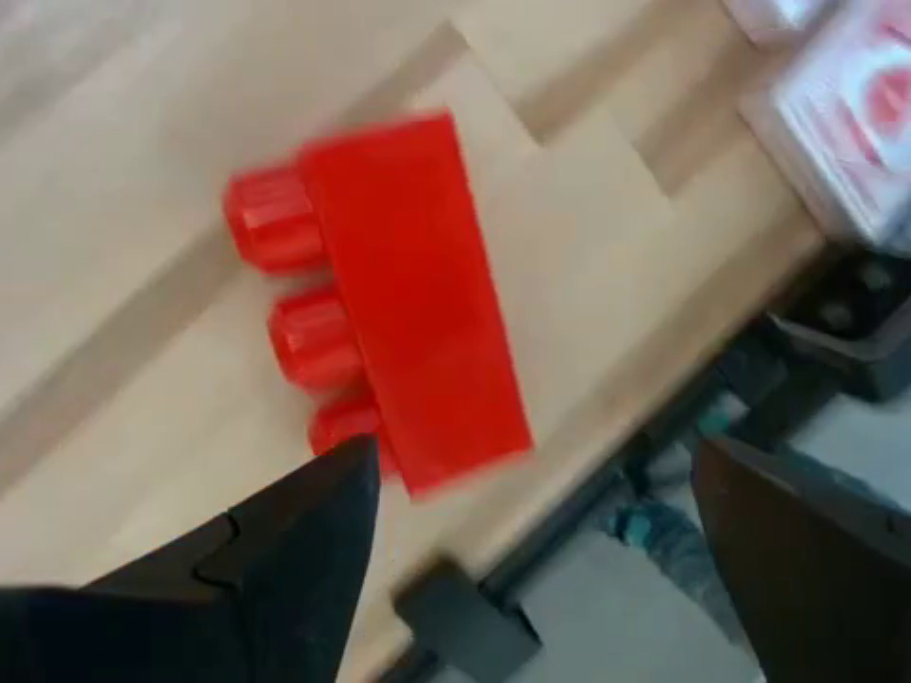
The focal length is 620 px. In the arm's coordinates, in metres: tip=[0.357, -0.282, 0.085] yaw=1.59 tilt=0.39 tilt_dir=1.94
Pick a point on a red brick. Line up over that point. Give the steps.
Red brick: at (382, 313)
Going straight down, the gripper lands at: (449, 376)
Gap right in the picture: about -0.017 m
Gap up in the picture: about 0.017 m
Picture right, in the arm's axes = (cos(yaw), sin(yaw)) = (cos(1.59), sin(1.59)) = (-0.019, 1.000)
Picture up, in the arm's axes = (-sin(yaw), cos(yaw)) = (-1.000, -0.019)
Move = gap right * picture right + gap up * picture up = -0.017 * (-0.019, 1.000) + 0.017 * (-1.000, -0.019) = (-0.017, -0.017) m
New position = tip + move = (0.357, -0.282) + (-0.017, -0.017) = (0.340, -0.299) m
Distance to move = sqrt((-0.017)^2 + (-0.017)^2) = 0.024 m
Lined up before moving (within 0.02 m)? 0.024 >= 0.02, so no
